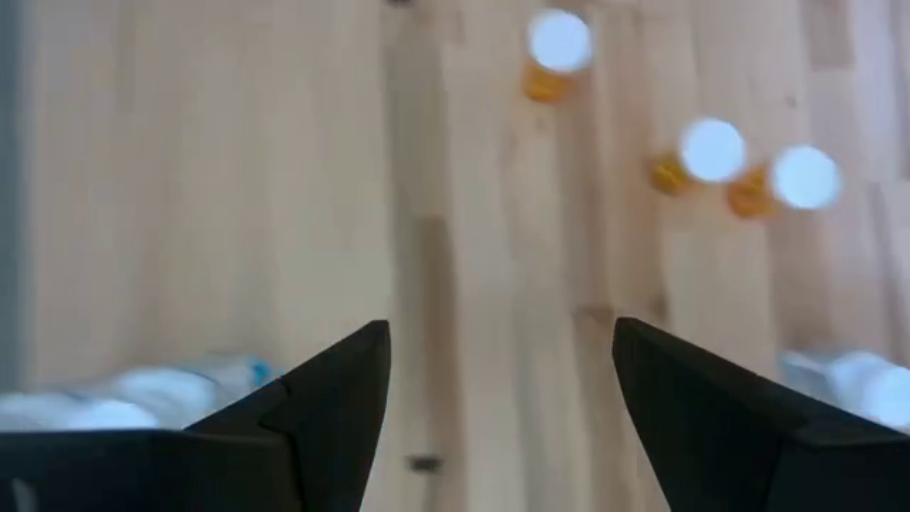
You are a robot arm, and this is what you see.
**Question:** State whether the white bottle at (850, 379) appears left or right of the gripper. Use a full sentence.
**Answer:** In the photo, the white bottle at (850, 379) is found to the right of the gripper.

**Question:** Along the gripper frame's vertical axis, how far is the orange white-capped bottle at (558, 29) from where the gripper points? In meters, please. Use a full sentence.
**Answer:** For the arm to point straight at the orange white-capped bottle at (558, 29), its up/down shift in the tool frame is 0.100m up.

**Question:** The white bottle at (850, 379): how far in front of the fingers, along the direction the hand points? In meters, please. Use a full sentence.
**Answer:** Projected onto the approach axis, the distance from the fingertips to the white bottle at (850, 379) comes to 0.169m.

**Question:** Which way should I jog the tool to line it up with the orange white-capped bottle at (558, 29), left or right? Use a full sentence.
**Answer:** The orange white-capped bottle at (558, 29) lies to the gripper's right.

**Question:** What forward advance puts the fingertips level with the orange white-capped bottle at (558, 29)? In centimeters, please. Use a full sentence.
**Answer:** The axial distance from the jaws to the orange white-capped bottle at (558, 29) is 27.4cm.

